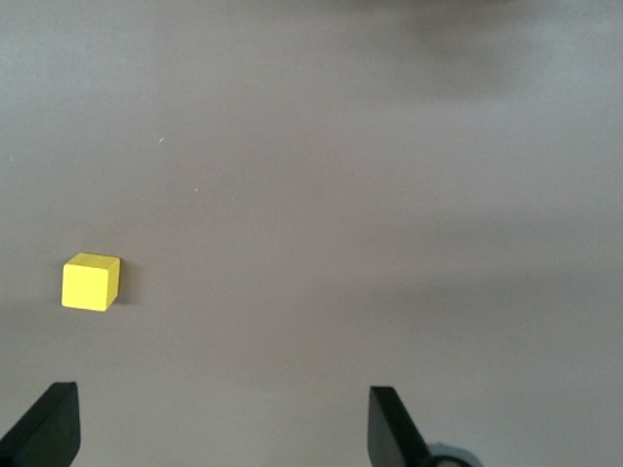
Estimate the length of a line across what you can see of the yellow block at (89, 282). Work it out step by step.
True size: about 6.4 cm
Opposite edges: (87, 309), (93, 253)
Size in pixels = sqrt((93 - 87)^2 + (309 - 253)^2) = 56 px
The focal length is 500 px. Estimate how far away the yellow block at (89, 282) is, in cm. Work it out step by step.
Depth = focal length * true size / size in pixels = 500 * 6.4 / 56 = 57.1 cm
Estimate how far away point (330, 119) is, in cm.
55.2
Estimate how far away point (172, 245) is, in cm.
58.0
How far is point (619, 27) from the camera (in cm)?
53.5
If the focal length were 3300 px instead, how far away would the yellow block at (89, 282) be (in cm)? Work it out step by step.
Depth = focal length * true size / size in pixels = 3300 * 6.4 / 56 = 377.1 cm
